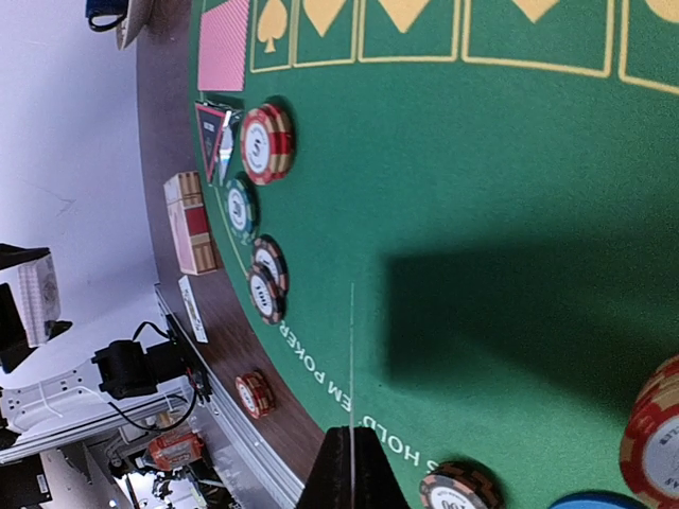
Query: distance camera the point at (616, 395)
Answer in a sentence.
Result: The point at (616, 395) lies at roughly 7.4 cm from the camera.
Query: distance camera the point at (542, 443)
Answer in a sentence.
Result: The point at (542, 443) lies at roughly 9.5 cm from the camera.
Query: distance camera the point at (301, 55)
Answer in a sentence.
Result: The point at (301, 55) lies at roughly 14.6 cm from the camera.
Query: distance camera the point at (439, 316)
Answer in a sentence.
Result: The point at (439, 316) lies at roughly 12.1 cm from the camera.
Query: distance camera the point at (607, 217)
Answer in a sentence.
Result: The point at (607, 217) lies at roughly 7.1 cm from the camera.
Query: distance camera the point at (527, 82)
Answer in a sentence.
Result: The point at (527, 82) lies at roughly 7.8 cm from the camera.
